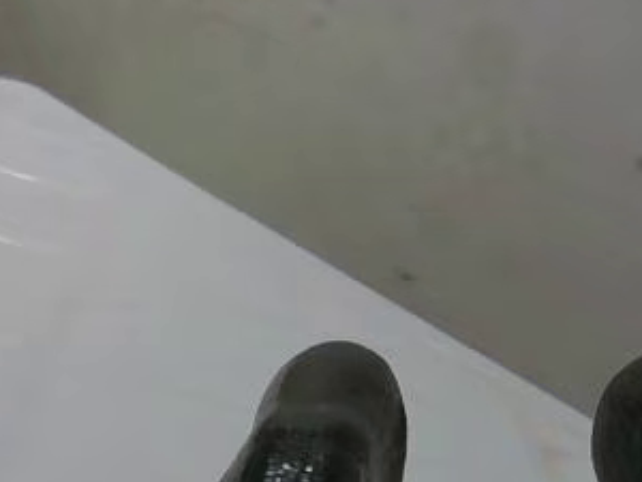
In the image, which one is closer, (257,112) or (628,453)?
(628,453)

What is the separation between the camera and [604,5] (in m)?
0.781

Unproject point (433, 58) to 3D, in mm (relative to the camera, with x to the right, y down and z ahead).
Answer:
(110, -174, 837)

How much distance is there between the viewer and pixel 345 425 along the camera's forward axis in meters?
0.074

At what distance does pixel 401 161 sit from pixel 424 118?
0.047m

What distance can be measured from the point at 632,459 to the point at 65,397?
0.265 m

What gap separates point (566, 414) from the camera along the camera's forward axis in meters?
0.417

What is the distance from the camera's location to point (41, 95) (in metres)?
0.759

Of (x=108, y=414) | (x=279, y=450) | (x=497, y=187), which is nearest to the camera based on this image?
(x=279, y=450)

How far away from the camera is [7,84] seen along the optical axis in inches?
30.16

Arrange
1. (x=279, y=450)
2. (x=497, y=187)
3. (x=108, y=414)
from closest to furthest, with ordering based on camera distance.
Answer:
(x=279, y=450), (x=108, y=414), (x=497, y=187)

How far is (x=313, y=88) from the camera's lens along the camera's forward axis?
2.984ft

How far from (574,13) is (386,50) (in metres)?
0.184

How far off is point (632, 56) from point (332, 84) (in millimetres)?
296

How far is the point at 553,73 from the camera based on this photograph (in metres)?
0.792

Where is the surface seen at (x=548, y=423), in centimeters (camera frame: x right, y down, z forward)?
(11.0, 8.8, 40.2)

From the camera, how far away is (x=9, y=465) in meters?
0.275

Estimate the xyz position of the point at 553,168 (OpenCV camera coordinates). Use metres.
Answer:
(0.217, -0.068, 0.791)

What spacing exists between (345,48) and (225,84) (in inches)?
6.38

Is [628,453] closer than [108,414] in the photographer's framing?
Yes

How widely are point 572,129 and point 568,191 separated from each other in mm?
57

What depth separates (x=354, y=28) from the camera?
2.887 ft

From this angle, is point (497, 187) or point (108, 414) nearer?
point (108, 414)
